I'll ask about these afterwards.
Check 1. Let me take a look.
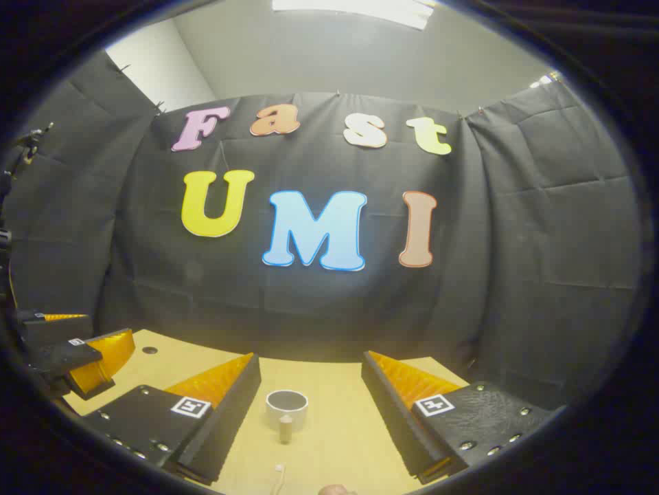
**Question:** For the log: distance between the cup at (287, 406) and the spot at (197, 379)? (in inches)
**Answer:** 14.4 inches

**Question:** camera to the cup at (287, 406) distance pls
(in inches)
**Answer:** 13.2 inches

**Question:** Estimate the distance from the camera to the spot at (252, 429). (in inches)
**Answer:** 10.4 inches

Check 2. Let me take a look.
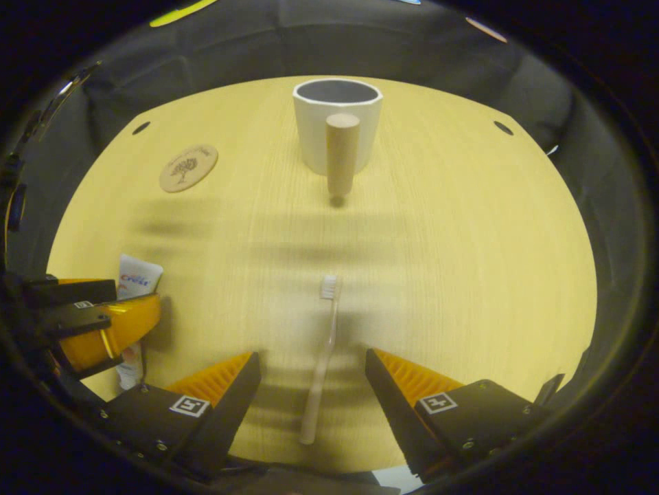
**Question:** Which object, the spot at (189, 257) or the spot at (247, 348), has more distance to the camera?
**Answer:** the spot at (189, 257)

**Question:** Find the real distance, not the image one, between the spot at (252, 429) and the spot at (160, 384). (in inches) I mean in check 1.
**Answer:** 10.3 inches

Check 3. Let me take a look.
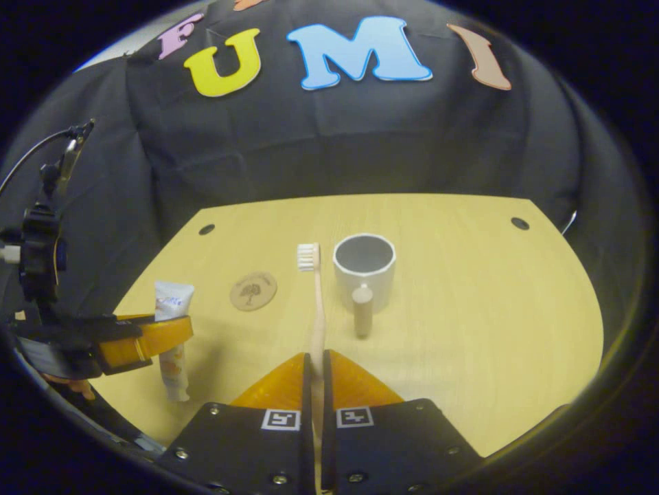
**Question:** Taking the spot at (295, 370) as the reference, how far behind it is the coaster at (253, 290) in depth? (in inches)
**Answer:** 9.4 inches

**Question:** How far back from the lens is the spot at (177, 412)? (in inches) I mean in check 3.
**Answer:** 6.7 inches

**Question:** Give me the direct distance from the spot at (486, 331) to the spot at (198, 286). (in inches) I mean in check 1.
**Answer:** 44.0 inches

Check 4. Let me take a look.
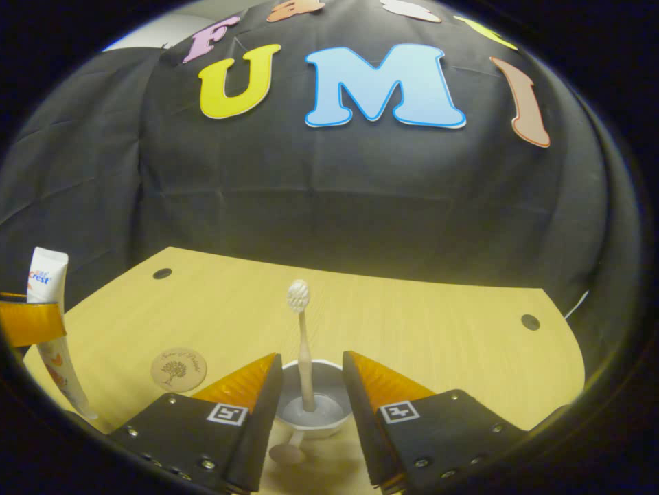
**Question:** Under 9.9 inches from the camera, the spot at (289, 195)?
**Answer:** no

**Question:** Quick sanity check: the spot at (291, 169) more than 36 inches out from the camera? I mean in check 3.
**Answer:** no

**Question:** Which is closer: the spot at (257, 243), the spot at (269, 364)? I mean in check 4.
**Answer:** the spot at (269, 364)

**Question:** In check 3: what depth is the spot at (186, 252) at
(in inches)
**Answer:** 19.7 inches

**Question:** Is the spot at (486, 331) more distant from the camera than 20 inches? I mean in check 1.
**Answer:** yes

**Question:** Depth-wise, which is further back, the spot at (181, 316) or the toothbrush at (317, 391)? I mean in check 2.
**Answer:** the spot at (181, 316)

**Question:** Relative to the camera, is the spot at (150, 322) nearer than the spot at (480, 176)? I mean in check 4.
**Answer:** yes

